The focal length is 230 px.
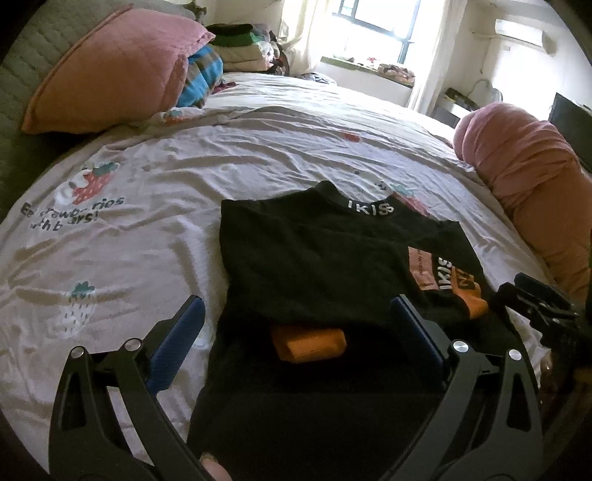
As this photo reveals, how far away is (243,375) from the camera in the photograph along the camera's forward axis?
0.146 meters

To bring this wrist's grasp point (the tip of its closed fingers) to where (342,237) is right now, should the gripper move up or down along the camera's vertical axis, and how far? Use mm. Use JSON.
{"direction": "up", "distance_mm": 33}

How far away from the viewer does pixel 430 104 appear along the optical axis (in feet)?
7.112

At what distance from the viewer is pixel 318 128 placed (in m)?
0.535

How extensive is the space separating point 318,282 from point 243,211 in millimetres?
128

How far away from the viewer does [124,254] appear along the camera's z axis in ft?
0.680

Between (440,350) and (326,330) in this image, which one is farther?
(326,330)

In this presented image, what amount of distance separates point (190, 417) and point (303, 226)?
0.239m

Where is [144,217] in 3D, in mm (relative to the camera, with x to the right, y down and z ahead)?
(-196, -25, 249)

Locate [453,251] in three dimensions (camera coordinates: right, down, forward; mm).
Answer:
(250, 24, 299)

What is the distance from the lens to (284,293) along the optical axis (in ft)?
0.644

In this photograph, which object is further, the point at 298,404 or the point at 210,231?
the point at 210,231

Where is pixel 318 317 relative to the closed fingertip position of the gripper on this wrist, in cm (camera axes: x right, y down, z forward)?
(1.9, 3.2, 4.9)

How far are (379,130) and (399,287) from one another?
0.683 metres

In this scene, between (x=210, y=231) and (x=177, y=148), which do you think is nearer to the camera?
(x=210, y=231)

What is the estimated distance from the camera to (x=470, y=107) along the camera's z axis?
2.006 meters

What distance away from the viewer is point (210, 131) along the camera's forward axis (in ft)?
1.440

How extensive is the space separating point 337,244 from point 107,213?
318 millimetres

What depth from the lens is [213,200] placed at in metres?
0.297

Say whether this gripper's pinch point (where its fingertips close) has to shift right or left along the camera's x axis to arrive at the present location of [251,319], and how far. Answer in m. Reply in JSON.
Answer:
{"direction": "left", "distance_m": 0.037}

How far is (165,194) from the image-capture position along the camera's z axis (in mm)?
284

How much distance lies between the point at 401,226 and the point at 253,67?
1598 mm

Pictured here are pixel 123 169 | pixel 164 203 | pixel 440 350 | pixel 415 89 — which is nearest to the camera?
pixel 440 350

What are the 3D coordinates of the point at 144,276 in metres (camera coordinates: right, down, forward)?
(-0.157, 0.042, 0.198)

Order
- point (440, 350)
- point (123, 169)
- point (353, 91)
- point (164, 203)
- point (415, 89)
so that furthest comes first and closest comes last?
point (415, 89) > point (353, 91) > point (123, 169) > point (164, 203) > point (440, 350)

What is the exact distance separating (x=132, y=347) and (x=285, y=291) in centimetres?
14.7

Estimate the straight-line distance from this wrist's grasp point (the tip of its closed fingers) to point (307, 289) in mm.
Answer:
77
